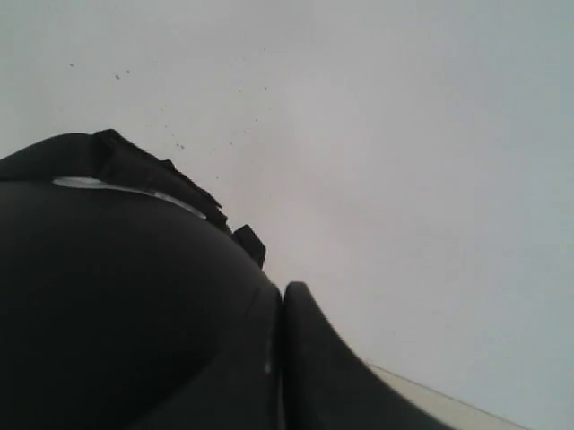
distance camera to pixel (x=290, y=314): 0.097 m.
est. distance pixel (x=290, y=314) to pixel (x=323, y=245): 0.557 m.
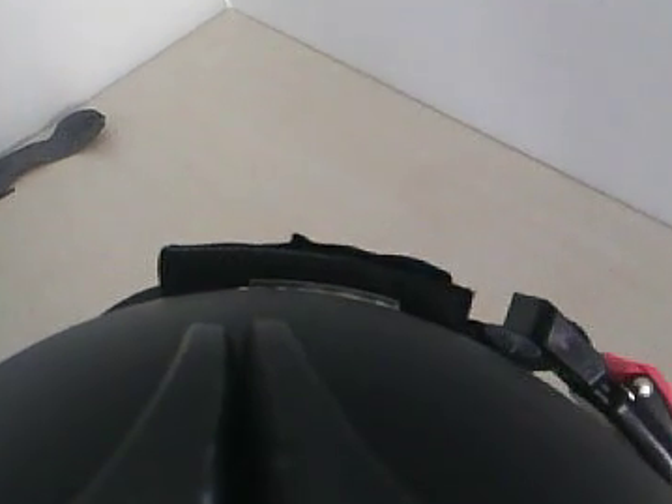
distance camera to pixel (x=377, y=96): 0.820 m.
est. distance pixel (x=27, y=289) to pixel (x=377, y=96): 0.343 m.
